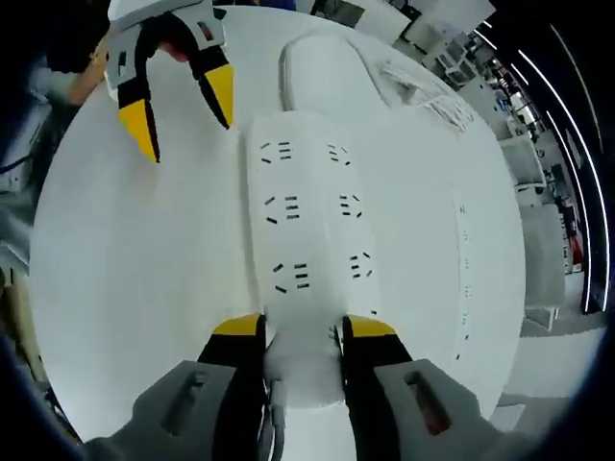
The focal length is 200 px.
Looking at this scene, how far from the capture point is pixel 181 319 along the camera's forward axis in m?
0.123

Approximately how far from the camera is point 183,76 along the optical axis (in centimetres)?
16.1

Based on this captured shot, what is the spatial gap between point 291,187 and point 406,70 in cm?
34.5

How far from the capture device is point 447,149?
0.273 metres

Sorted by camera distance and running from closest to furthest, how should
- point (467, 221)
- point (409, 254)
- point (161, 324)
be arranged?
point (161, 324)
point (409, 254)
point (467, 221)

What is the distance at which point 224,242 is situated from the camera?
146mm

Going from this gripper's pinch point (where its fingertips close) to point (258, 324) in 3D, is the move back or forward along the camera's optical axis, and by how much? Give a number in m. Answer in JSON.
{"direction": "back", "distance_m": 0.032}

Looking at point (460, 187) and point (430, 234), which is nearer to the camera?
point (430, 234)

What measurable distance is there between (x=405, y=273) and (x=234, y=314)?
0.539 ft

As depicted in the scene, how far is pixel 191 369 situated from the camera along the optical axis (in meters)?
0.051

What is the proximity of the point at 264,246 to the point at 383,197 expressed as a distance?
13.3 cm

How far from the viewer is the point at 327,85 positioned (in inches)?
8.47

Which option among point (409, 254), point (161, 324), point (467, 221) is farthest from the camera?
point (467, 221)

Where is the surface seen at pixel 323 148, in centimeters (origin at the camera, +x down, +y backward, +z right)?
(-6.8, -16.0, 1.4)

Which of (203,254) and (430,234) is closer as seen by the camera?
(203,254)

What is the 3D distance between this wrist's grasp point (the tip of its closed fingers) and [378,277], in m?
0.075

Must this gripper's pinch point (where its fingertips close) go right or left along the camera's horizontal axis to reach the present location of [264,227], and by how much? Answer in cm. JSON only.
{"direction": "left", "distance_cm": 4.0}

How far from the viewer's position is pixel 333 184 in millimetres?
157

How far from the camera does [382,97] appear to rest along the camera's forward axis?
24.4cm

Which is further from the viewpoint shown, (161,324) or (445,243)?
(445,243)

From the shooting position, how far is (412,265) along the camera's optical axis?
0.194 m

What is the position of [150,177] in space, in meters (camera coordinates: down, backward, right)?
(-0.046, -0.135, -0.136)

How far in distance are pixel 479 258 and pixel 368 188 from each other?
0.249 metres

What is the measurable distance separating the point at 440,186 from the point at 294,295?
24.8 centimetres

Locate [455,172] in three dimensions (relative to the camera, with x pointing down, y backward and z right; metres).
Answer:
(-0.097, -0.266, 0.252)

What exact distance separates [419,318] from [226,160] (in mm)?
250

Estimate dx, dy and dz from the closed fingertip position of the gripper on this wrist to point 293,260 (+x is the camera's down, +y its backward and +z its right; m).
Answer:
(-0.034, -0.008, -0.020)
